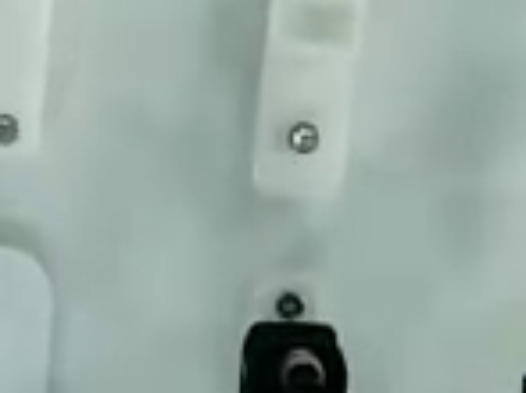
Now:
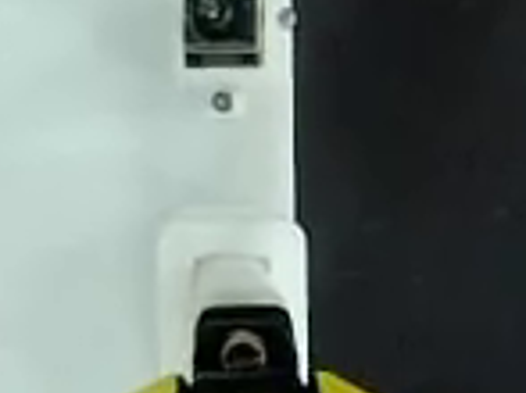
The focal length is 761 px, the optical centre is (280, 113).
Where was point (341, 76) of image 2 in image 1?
out of view
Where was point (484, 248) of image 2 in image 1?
out of view
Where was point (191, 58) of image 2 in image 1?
out of view
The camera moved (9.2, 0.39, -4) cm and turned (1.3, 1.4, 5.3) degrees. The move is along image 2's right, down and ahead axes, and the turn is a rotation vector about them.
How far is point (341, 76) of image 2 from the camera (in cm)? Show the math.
In image 1: out of view, so can't triangulate
Estimated depth ≈ 19.2 cm
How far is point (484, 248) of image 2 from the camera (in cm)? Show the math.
In image 1: out of view, so can't triangulate
Estimated depth ≈ 19.5 cm
